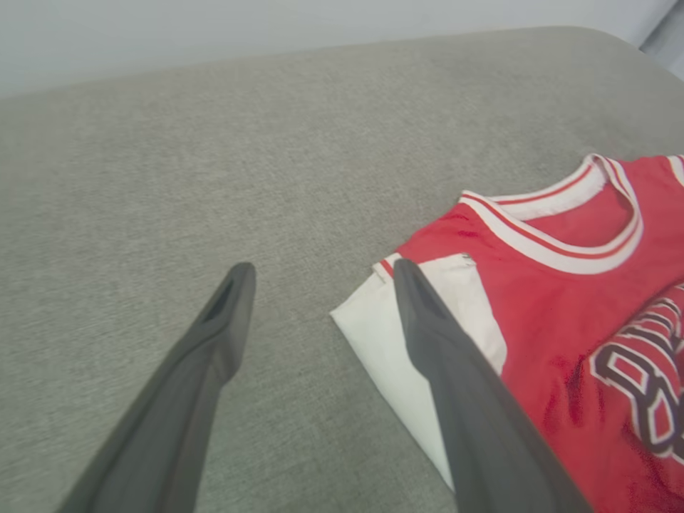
Q: Between the spot at (43,322) and the spot at (41,227), how far is it? Give it in millimetres.
A: 62 mm.
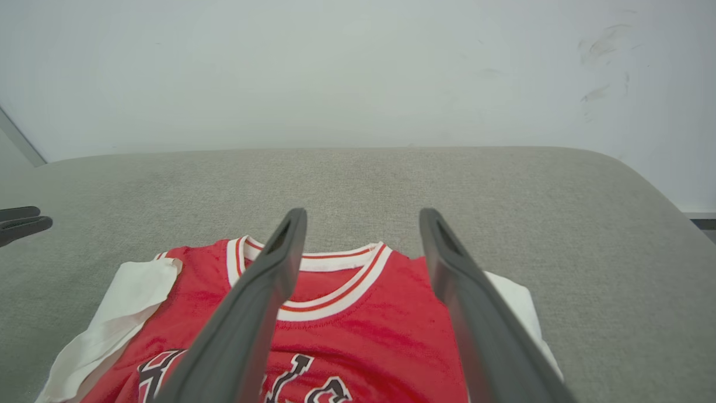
Q: Between the spot at (203,28) and the spot at (228,64), how far is it? Give it in millimetres.
A: 72 mm.
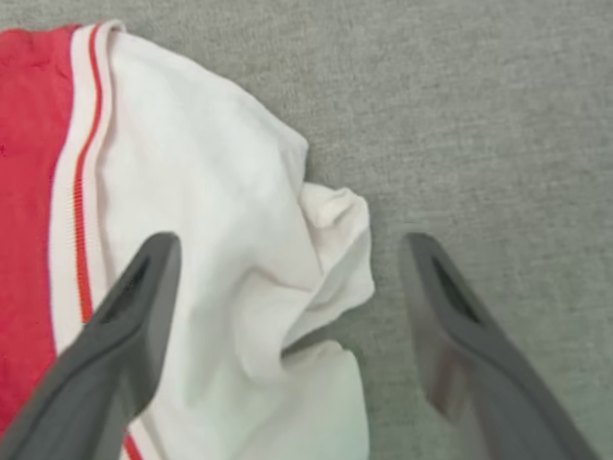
Q: Between the spot at (207,53) and the spot at (398,127), how far is it? Give it in millimetres.
A: 64 mm.
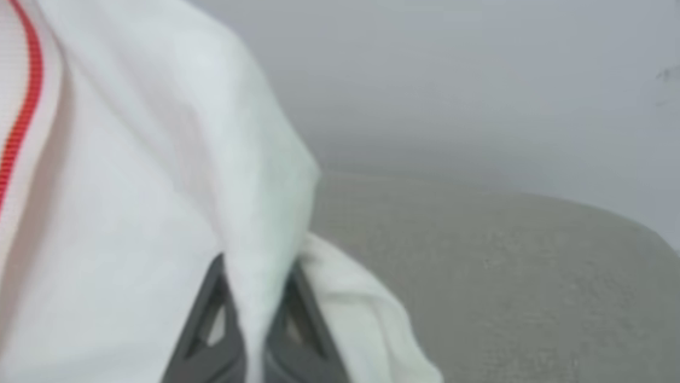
Q: Between the spot at (622,108) and the spot at (419,227), how far is it? Give it in millimetres.
A: 312 mm.
